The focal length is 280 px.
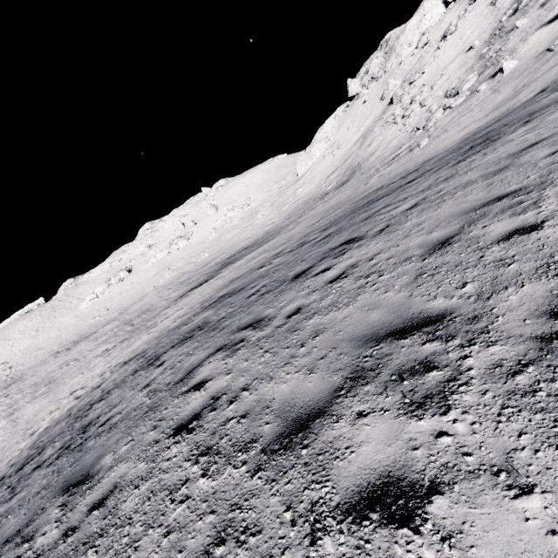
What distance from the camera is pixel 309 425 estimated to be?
2830 millimetres

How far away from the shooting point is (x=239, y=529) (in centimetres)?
226

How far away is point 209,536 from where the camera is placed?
2.36m

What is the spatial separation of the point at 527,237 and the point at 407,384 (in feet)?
9.63

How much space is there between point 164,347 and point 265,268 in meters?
5.57

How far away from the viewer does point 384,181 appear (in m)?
18.0

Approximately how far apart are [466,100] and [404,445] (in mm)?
29407

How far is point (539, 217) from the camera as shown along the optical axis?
4.12 meters

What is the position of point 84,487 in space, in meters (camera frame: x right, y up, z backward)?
(-2.95, -3.17, -4.23)

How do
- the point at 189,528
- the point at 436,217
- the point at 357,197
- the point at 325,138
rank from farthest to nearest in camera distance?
the point at 325,138
the point at 357,197
the point at 436,217
the point at 189,528

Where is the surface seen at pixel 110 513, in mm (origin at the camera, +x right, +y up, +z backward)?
(-2075, -2879, -3432)

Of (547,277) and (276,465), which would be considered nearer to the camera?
(276,465)

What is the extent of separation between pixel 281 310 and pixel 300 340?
6.16 ft

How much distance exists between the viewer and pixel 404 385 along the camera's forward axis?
265 centimetres

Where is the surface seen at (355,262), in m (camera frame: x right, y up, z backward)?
(1.82, 0.38, -6.65)

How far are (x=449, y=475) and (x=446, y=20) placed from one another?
53704 millimetres

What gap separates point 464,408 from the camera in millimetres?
2166

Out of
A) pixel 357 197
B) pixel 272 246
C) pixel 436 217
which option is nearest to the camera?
pixel 436 217

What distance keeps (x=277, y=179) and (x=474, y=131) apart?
1978 inches

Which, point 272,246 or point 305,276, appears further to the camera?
point 272,246

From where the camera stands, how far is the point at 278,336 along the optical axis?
17.4 ft

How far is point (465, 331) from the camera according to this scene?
2.87m

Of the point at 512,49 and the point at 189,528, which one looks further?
the point at 512,49
